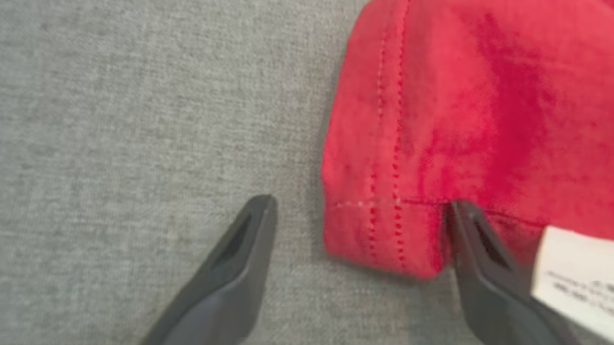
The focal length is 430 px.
distance from the white tag seen at (613, 295) to the surface at (245, 206):
2.9 inches
the surface at (385, 67) distance to camera:
4.1 inches
lens-to-white tag seen at (613, 295) distance:
2.8 inches
real distance the surface at (186, 319) to the surface at (385, 67):
2.8 inches
the surface at (546, 280) distance from the surface at (483, 212):
1.1 inches
the surface at (561, 177) depth (from camera):
3.6 inches
the surface at (546, 280) distance to camera:
3.0 inches
the surface at (483, 212) camera range:
4.0 inches
